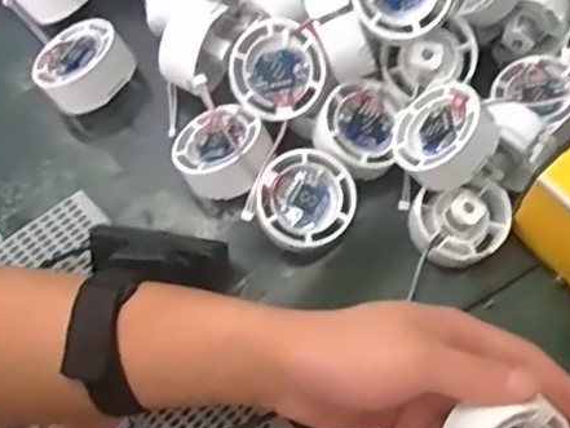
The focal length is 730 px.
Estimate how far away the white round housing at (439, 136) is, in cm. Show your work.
Edges: (399, 166), (479, 96)
True size ~ 6.0 cm
Size in pixels = sqrt((479 - 399)**2 + (166 - 96)**2) = 106 px
Distance = focal length * true size / size in pixels = 730 * 6.0 / 106 = 41.3 cm
